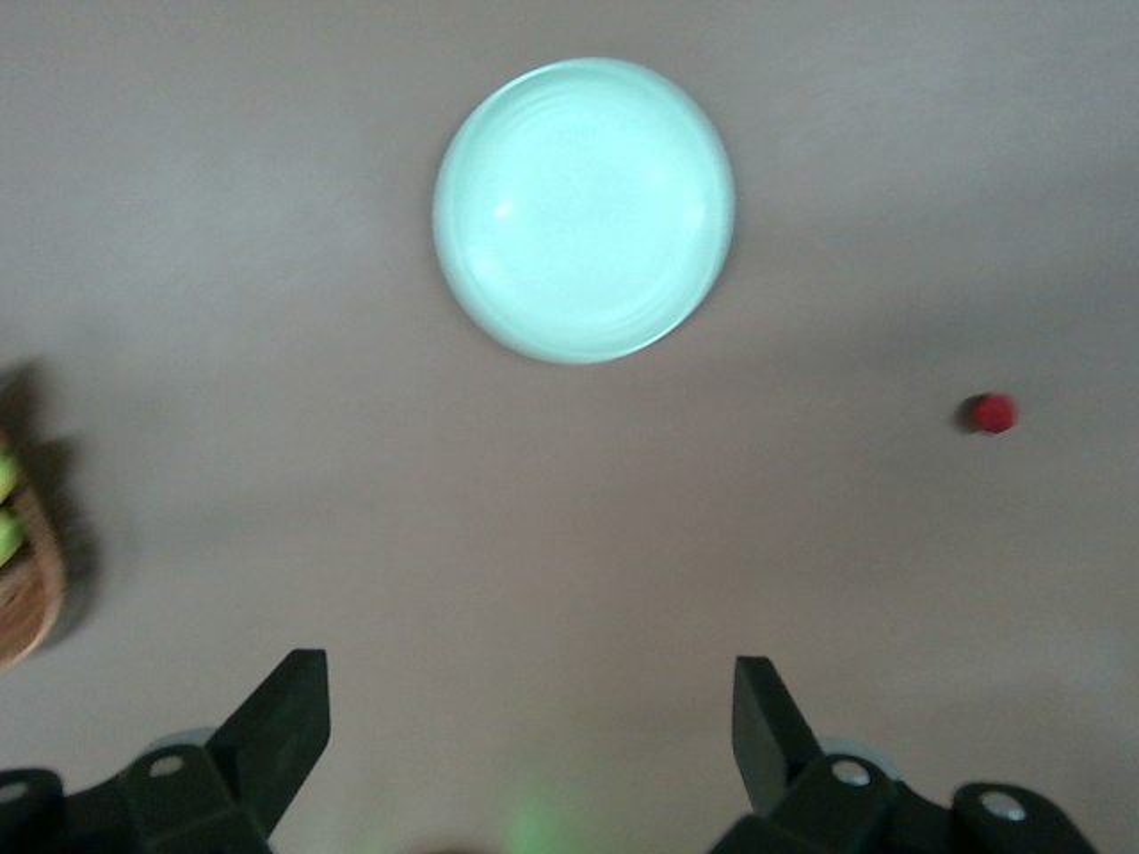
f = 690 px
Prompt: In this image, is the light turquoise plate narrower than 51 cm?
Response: yep

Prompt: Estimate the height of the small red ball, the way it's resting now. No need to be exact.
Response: The small red ball rises 2 cm from the table.

